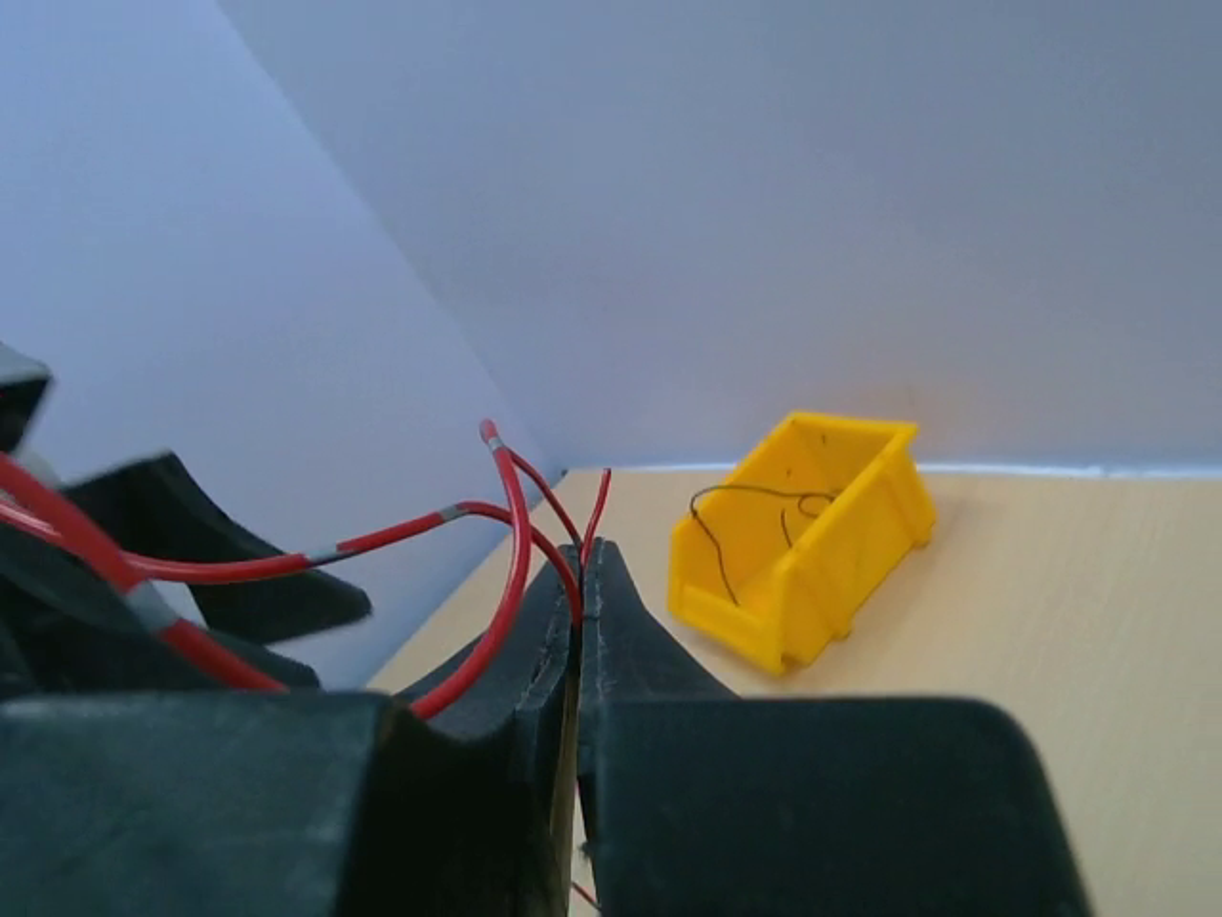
Would you mind estimating how wide the yellow bin at pixel <799, 568> is? Approx. 12.8 cm
From end to end, how long is the yellow bin at pixel <799, 568>? Approx. 18.3 cm
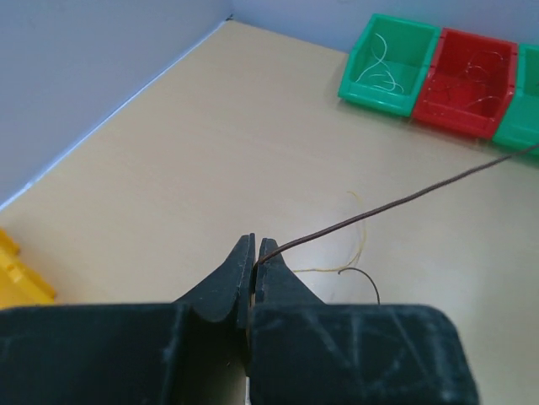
Would you mind estimating how wide the red bin at pixel <466, 92> is? Approx. 11.9 cm
